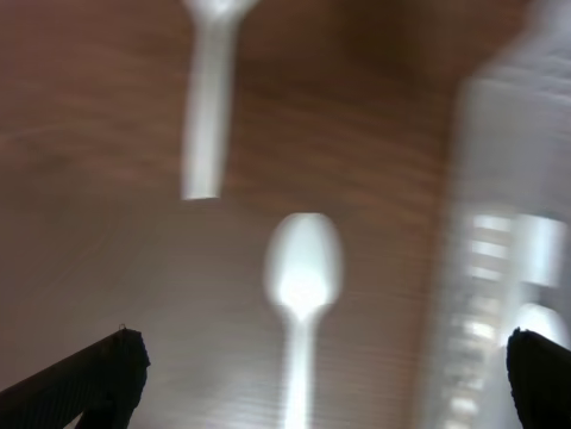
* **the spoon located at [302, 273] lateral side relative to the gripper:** left
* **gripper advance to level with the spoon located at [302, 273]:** 12.9 centimeters
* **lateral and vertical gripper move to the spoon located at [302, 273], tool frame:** 1.2 centimeters to the left, then 6.6 centimeters down
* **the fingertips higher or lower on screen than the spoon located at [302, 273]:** lower
